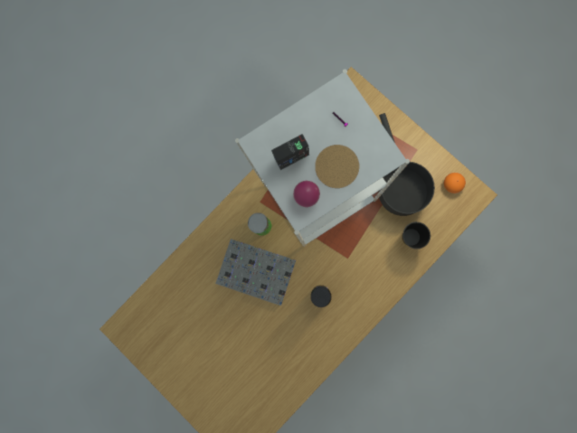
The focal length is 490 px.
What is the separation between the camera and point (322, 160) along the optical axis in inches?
41.71

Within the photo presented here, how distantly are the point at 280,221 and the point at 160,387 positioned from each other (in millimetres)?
690

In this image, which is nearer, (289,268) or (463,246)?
(289,268)

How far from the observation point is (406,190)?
1651 mm

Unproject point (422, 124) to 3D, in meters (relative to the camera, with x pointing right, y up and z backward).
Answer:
(0.660, 0.453, -2.397)

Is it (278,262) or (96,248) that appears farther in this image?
(96,248)

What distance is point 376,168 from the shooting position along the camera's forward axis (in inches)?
41.52

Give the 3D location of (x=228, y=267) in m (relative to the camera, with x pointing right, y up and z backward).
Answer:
(-0.203, -0.171, -1.645)

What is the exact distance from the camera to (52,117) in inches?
99.06

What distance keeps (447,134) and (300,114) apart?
59.72 inches

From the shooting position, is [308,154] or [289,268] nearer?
[308,154]

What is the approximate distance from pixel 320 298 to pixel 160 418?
1287 mm

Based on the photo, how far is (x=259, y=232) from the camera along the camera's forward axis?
1.55 metres

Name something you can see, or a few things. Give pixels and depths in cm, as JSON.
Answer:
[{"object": "can", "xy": [320, 296], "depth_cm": 151.6}, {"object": "coaster", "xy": [336, 166], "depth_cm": 105.6}, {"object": "cup", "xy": [416, 235], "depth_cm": 163.4}, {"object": "book", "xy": [255, 272], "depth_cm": 163.7}]

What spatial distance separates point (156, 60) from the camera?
251.5 cm

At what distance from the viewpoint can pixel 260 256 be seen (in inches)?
64.66

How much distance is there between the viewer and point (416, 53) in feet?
7.99

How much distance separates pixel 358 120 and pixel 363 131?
26 mm
